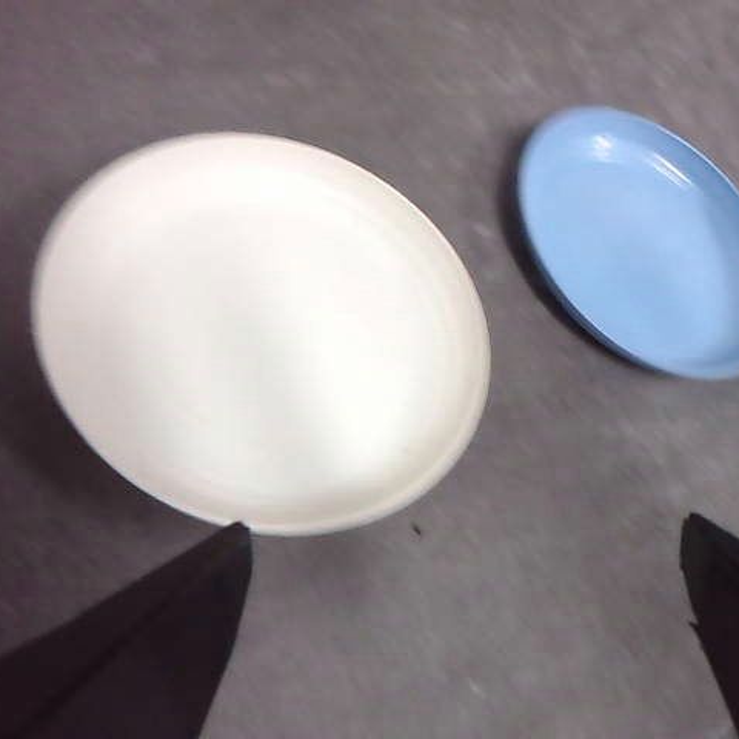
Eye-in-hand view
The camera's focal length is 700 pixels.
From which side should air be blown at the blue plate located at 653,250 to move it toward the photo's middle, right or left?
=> Right.
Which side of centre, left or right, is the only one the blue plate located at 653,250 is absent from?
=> Left.
